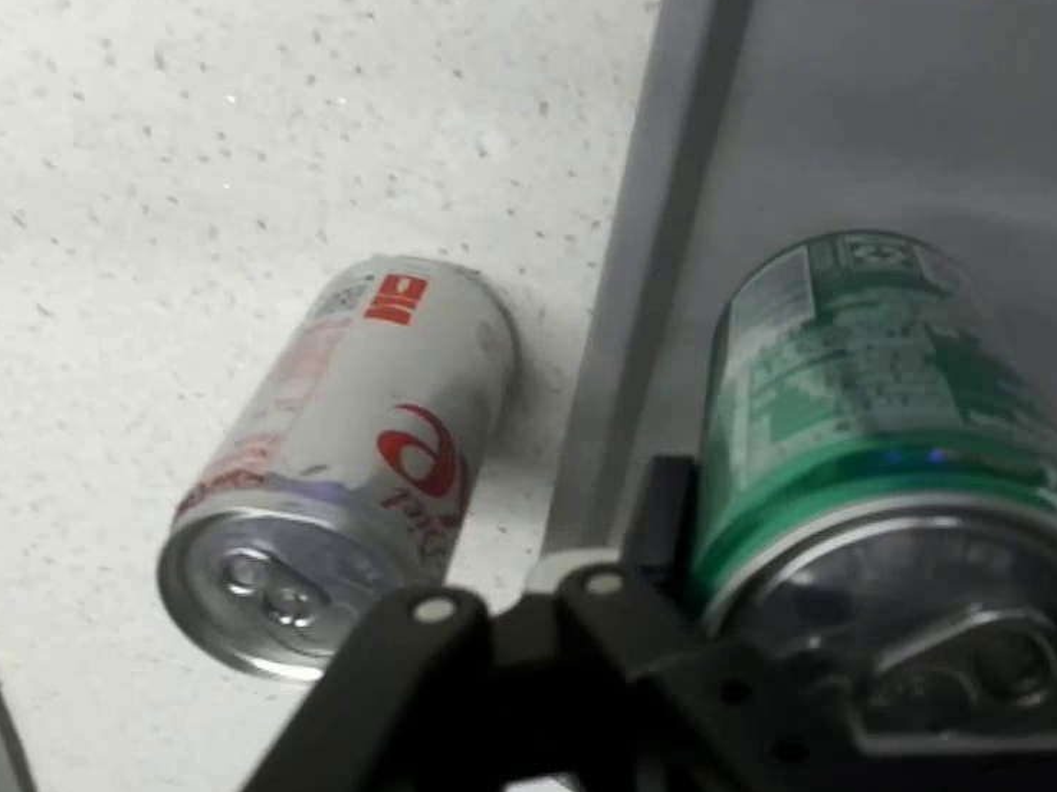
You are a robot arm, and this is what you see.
[INFO] sensor-to-green can at 918,555 distance: 12 centimetres
[INFO] the silver can at 322,509 aperture needed: 5 centimetres
[INFO] direct distance the green can at 918,555–the silver can at 322,509: 13 centimetres
[INFO] the silver can at 322,509 max extent: 11 centimetres
